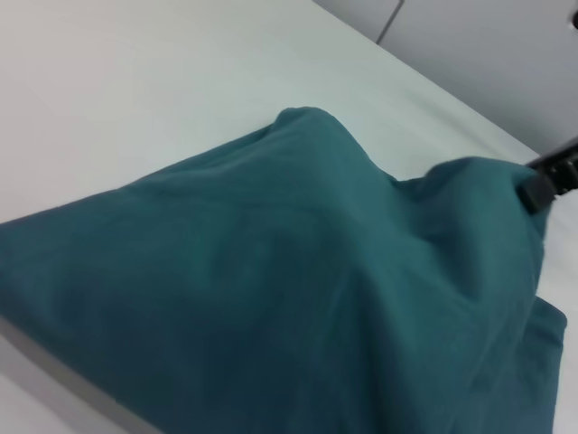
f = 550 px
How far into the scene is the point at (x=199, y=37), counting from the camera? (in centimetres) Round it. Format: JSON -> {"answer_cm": 49}
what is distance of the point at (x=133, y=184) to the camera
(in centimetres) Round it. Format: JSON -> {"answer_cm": 30}
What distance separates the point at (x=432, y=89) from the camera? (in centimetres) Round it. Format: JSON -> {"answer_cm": 69}
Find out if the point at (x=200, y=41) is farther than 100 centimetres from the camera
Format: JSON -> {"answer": false}
